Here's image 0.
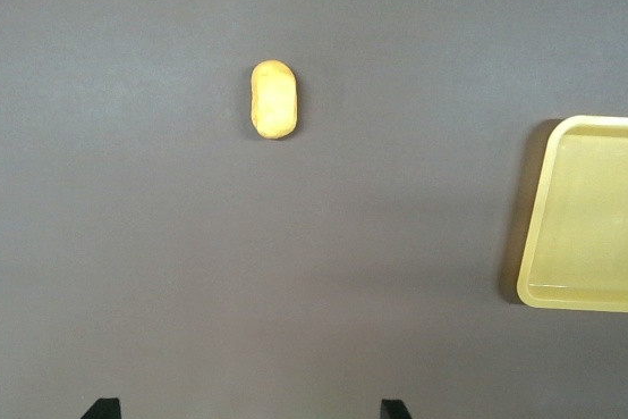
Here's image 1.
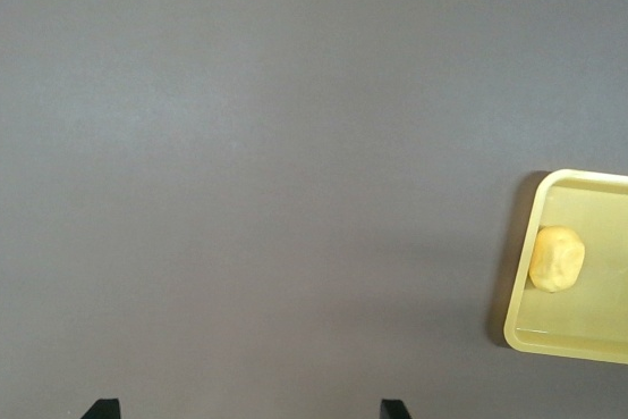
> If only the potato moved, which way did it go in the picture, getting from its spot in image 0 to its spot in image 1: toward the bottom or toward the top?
Toward the bottom.
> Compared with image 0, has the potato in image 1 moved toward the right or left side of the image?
Right.
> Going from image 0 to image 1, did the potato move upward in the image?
No.
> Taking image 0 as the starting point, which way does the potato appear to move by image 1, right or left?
Right.
